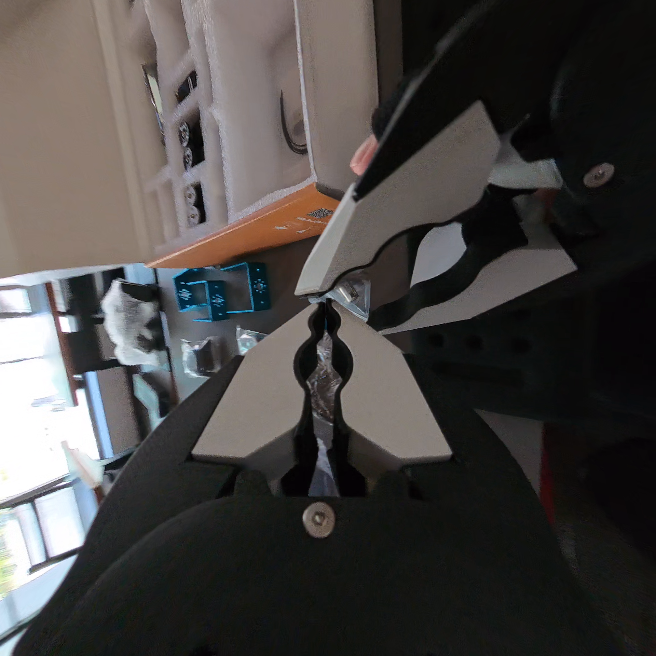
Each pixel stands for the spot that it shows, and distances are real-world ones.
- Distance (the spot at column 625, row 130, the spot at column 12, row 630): 183.6 inches
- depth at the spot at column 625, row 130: 2.6 inches
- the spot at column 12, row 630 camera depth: 97.1 inches
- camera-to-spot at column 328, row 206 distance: 7.0 inches
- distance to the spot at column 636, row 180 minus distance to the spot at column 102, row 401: -106.1 inches
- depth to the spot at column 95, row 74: 12.5 inches
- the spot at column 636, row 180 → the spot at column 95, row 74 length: 19.5 inches
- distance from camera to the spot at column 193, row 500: 2.2 inches
